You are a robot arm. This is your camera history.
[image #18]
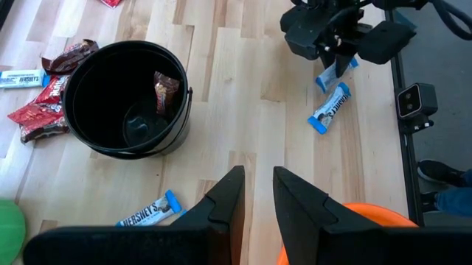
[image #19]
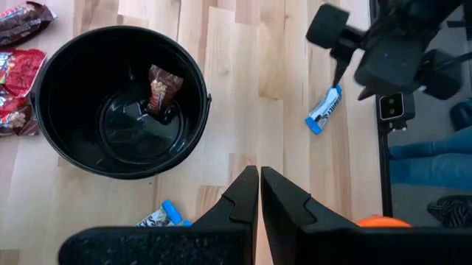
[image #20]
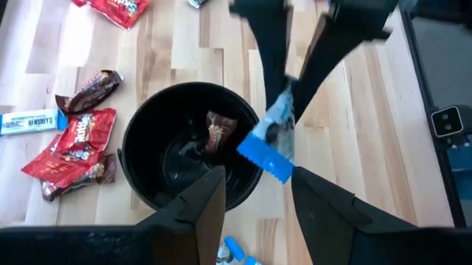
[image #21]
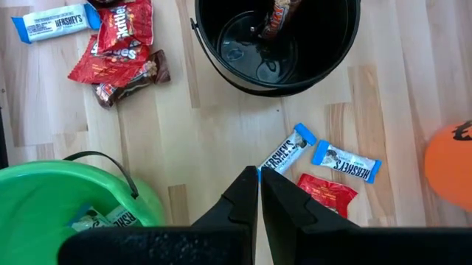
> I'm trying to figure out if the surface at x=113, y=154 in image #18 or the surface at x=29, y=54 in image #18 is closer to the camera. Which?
surface at x=113, y=154 in image #18
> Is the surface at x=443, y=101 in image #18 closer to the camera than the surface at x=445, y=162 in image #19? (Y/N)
N
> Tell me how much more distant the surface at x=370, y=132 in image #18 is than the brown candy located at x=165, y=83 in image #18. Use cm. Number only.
5.5
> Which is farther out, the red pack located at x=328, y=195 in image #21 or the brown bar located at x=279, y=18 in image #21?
red pack
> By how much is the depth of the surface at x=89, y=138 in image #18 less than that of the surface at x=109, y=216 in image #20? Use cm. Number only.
4.7
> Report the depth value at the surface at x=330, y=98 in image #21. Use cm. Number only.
32.9
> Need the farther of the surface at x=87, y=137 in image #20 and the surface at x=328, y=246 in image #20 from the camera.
surface at x=87, y=137 in image #20
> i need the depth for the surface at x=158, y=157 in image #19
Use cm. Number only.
32.6
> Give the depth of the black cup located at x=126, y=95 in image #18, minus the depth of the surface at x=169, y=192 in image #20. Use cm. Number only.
6.0
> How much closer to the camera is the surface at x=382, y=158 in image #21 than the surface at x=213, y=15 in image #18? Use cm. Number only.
12.1
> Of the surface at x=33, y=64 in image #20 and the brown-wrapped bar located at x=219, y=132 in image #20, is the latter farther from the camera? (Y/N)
N
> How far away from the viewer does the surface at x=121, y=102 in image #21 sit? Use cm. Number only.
30.2
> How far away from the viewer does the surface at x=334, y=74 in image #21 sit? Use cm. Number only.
33.0
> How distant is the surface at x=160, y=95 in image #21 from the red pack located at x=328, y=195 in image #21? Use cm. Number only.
25.7
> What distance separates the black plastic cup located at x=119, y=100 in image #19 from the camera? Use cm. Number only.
32.4
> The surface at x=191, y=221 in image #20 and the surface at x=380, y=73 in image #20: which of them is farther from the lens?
surface at x=380, y=73 in image #20
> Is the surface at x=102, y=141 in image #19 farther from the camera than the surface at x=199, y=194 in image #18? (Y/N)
N
